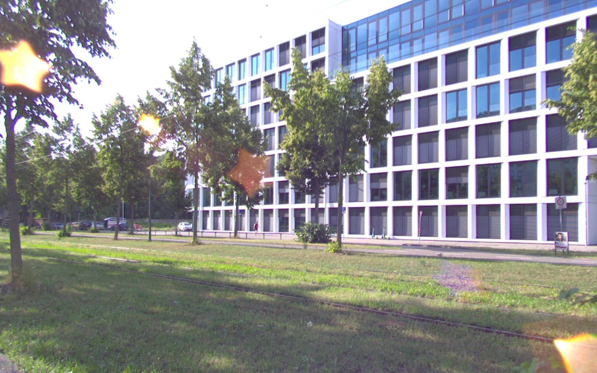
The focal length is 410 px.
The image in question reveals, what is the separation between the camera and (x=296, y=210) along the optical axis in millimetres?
49525

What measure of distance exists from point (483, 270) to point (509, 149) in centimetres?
2657

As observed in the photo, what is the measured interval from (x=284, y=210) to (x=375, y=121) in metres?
35.6

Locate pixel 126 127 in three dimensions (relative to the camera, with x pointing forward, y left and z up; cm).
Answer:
(3015, 1244, 417)

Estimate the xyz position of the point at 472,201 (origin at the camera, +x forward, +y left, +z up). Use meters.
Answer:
(35.65, -15.20, -1.29)

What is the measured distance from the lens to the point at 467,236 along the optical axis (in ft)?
118

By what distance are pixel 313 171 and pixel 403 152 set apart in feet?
45.1

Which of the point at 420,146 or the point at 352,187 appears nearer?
the point at 420,146

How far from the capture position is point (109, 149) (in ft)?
99.4

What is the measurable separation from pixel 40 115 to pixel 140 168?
2315 centimetres

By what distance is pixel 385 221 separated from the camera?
136 ft

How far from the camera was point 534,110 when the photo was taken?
33.0m

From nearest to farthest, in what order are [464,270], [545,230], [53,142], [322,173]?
[464,270] < [322,173] < [545,230] < [53,142]

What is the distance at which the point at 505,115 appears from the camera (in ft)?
113

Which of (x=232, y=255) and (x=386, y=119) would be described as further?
(x=232, y=255)

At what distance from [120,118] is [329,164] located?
50.7 ft

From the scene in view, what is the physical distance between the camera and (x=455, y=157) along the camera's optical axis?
1465 inches

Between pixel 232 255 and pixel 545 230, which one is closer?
pixel 232 255

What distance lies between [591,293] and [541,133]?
28.9 metres

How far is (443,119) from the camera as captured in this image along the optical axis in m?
38.1

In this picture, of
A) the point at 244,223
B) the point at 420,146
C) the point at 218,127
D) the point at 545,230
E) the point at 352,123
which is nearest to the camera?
the point at 352,123

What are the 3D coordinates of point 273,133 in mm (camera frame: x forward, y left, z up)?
(53334, 3145, 6646)

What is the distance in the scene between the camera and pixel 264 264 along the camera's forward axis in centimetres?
1341
